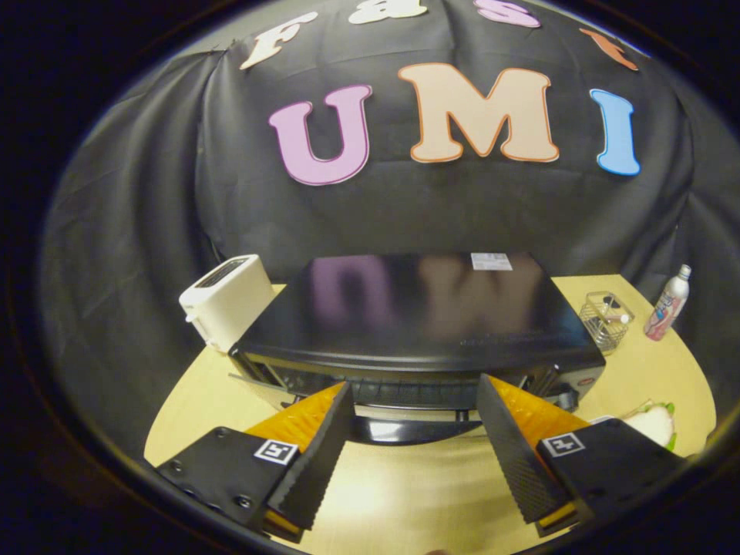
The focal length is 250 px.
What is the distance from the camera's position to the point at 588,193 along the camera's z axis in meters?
0.434

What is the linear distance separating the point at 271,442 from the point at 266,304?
0.573 meters

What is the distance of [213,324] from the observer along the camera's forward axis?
0.442m

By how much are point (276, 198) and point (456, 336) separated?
696 millimetres

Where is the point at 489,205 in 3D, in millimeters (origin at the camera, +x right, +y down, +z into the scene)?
(285, -208, 546)

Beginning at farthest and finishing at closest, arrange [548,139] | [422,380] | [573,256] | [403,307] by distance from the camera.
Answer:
[573,256], [548,139], [403,307], [422,380]

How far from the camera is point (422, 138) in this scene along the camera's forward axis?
49.6 centimetres

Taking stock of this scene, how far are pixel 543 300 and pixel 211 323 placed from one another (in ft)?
1.833

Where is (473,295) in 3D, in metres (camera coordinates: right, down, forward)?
(0.101, 0.020, 0.231)

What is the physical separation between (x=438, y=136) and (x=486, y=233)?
30.9cm

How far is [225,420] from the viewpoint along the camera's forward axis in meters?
0.316

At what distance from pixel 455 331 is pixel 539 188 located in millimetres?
540

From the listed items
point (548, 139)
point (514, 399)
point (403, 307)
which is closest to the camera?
point (514, 399)

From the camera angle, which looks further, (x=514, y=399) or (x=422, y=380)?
(x=422, y=380)

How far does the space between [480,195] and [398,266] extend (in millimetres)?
384

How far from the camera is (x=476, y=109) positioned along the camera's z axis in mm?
411

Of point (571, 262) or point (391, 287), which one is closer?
point (391, 287)

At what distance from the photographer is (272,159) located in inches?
24.66

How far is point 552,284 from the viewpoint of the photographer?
0.220 meters

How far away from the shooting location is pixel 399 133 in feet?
1.660

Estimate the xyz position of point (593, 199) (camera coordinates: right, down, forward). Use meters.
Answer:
(0.564, -0.252, 0.435)

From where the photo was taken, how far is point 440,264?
0.980 feet

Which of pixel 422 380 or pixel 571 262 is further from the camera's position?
pixel 571 262
